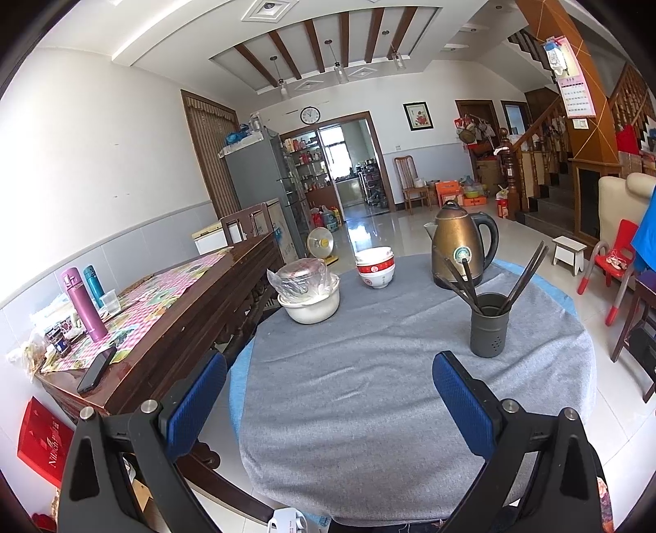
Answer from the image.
Which of the two, the point at (196, 217) or the point at (370, 244), is further from the camera? The point at (370, 244).
Which of the two, the point at (475, 157) or the point at (339, 263), is further from the camera? The point at (475, 157).
Which of the two, the point at (294, 400) or the point at (275, 151), is further from the camera? The point at (275, 151).
is the camera less than 1000 cm away from the point at (314, 193) Yep.
What is the distance between the point at (275, 151) and the point at (314, 193), measured point to point? 181 cm.
